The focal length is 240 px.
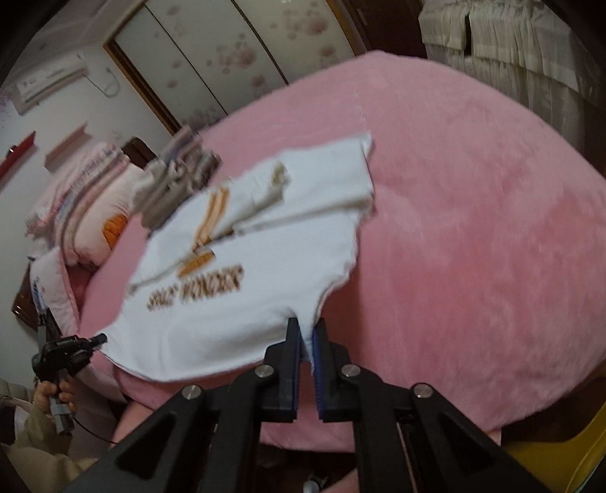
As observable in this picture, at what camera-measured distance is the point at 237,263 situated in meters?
0.319

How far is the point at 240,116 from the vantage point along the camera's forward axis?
1.218m

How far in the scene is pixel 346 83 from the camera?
69.6 cm

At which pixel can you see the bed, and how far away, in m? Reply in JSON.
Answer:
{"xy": [477, 227], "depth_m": 0.177}

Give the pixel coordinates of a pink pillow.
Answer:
(99,205)

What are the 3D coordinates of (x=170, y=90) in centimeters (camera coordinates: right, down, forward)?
(-142.9, -172.1, 184.9)

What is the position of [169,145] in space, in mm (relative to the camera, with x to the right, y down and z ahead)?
(-354, -275, 518)

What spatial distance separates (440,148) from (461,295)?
0.212 metres

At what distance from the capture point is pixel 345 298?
207 mm

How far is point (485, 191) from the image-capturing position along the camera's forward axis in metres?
0.191

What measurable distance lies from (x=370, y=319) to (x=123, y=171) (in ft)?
4.573

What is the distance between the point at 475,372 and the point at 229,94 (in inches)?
102.17

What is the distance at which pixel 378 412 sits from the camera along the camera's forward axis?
2.30 inches

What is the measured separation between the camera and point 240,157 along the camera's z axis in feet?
2.042

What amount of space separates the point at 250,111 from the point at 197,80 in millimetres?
1361

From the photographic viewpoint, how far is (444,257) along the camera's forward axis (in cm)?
18.2

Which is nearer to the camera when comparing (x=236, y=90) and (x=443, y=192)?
(x=443, y=192)

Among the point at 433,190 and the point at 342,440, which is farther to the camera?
the point at 433,190
